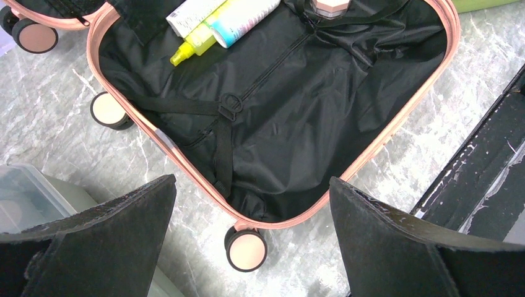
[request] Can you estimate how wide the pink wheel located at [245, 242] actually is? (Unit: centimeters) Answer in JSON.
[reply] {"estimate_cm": 5.4}
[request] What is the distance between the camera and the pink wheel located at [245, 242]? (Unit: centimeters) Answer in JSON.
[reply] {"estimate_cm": 34.7}
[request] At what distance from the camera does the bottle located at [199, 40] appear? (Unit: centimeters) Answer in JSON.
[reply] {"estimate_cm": 44.8}
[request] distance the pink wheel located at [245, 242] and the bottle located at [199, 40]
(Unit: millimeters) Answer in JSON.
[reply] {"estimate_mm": 332}
